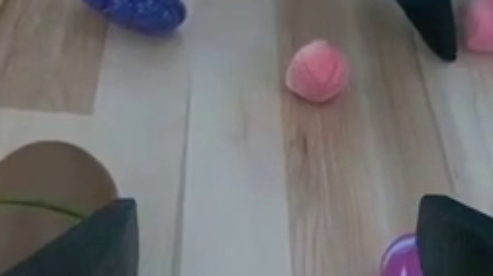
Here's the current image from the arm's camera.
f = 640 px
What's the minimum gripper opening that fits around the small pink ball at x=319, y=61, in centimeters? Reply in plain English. The true width of the small pink ball at x=319, y=61 is 2.9 centimeters.
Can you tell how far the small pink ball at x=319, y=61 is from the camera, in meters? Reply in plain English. Measured from the camera, the small pink ball at x=319, y=61 is 0.295 meters away.
